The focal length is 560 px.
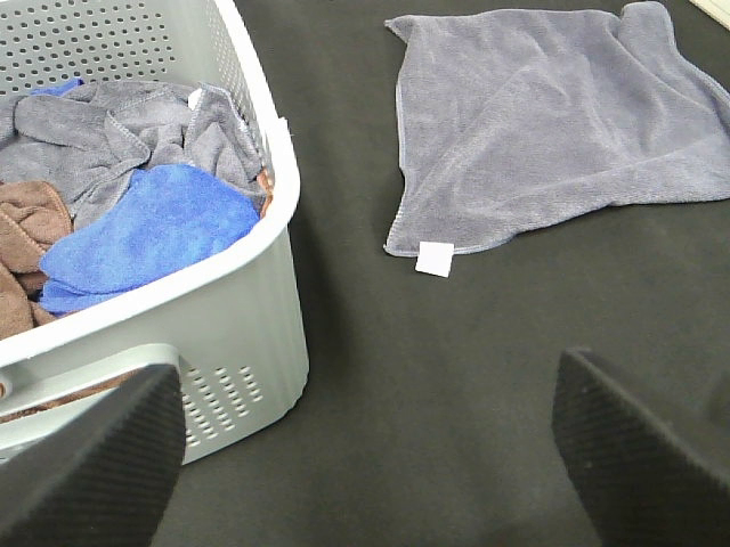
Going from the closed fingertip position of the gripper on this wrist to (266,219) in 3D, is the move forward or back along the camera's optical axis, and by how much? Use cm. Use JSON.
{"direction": "forward", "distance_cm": 9.4}

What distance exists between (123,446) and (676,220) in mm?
468

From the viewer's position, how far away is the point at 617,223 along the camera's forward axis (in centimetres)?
45.3

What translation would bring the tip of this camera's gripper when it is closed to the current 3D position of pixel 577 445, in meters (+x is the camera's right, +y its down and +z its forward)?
(0.042, 0.006, -0.011)

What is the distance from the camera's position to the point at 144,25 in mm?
477

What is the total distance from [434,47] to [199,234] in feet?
1.14

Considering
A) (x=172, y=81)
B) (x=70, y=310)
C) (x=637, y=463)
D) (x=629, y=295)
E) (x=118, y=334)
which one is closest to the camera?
(x=637, y=463)

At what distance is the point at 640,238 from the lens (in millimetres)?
444

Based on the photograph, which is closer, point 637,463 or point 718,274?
point 637,463

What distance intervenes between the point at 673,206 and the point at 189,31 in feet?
1.40

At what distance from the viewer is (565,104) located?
0.54 meters

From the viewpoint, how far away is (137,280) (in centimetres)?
36.6

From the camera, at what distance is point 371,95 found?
1.809ft

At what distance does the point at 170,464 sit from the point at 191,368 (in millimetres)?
147

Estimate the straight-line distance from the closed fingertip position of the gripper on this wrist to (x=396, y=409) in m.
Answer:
0.25

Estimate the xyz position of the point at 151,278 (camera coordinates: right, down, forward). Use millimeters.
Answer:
(-136, 19, 364)

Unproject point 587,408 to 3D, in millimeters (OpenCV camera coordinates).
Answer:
(42, 30, 105)

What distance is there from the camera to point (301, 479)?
33.9 centimetres

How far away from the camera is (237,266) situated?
0.666 ft

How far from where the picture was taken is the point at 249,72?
0.33 m

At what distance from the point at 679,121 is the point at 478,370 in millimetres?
321

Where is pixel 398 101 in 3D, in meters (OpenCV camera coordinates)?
(0.035, -0.142, 0.544)

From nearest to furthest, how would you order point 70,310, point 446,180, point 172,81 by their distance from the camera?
1. point 70,310
2. point 446,180
3. point 172,81

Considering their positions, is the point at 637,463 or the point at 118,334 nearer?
the point at 637,463

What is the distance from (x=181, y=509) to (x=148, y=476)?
0.26 metres

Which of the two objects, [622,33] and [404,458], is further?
[622,33]

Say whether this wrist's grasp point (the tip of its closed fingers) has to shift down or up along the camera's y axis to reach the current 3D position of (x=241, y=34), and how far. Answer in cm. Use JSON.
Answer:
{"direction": "up", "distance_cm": 16.5}
